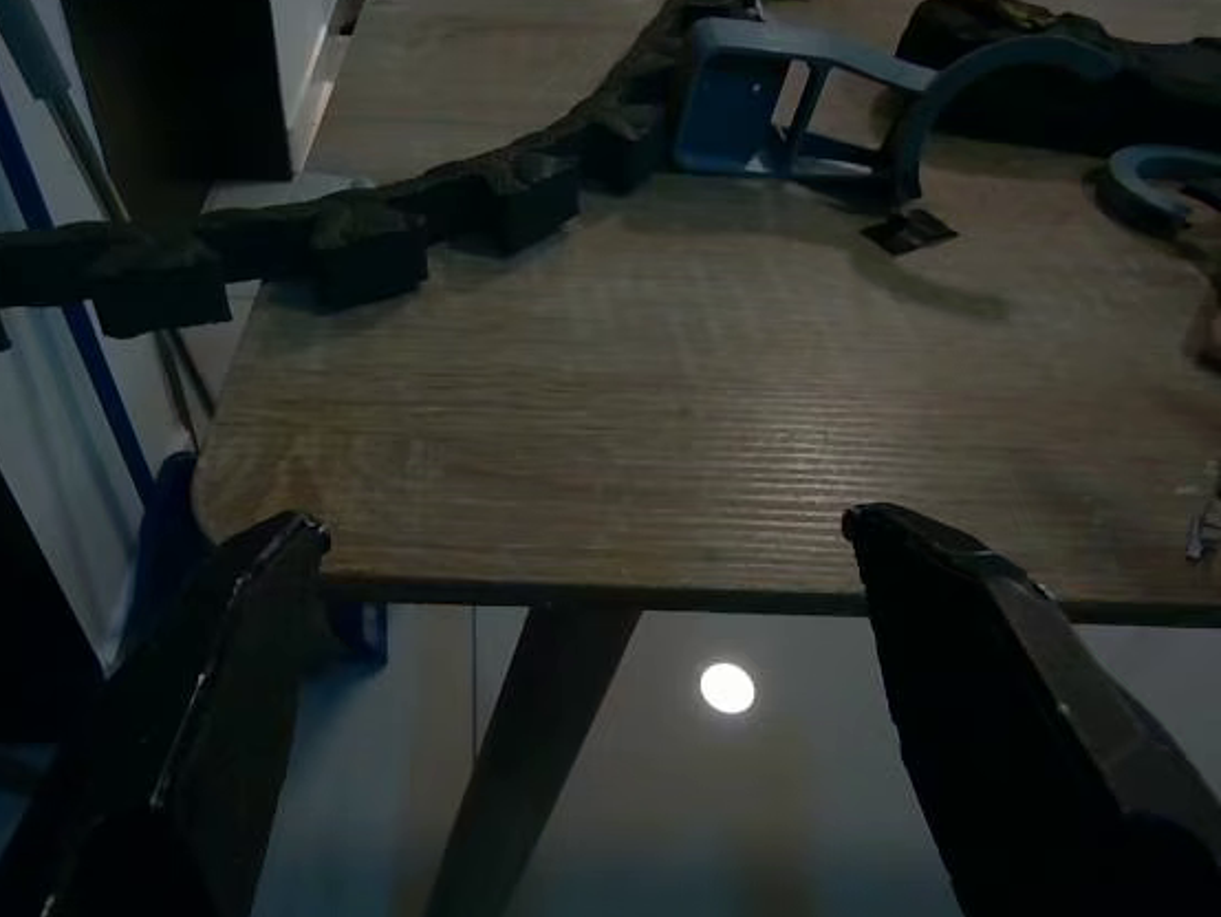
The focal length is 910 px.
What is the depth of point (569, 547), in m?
0.20
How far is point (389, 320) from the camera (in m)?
0.26
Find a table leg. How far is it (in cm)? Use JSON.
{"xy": [567, 657], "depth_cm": 39.0}
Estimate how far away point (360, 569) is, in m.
0.20
